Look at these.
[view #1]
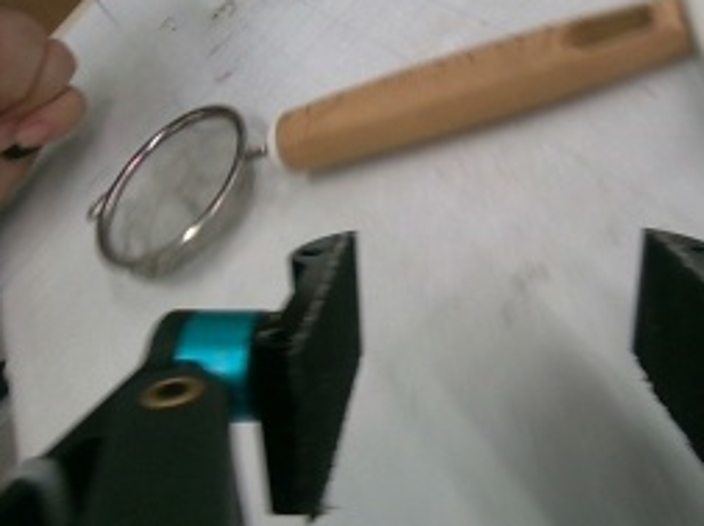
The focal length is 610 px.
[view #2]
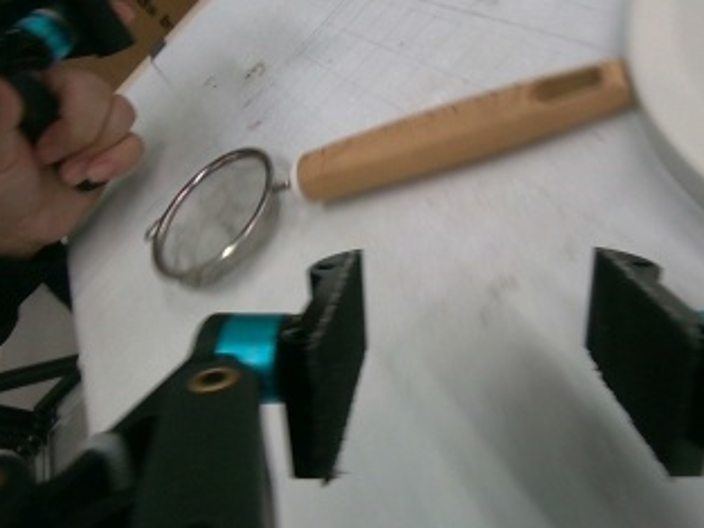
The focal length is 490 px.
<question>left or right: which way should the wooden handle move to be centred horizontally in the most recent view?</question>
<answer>left</answer>
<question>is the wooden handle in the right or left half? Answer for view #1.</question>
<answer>right</answer>
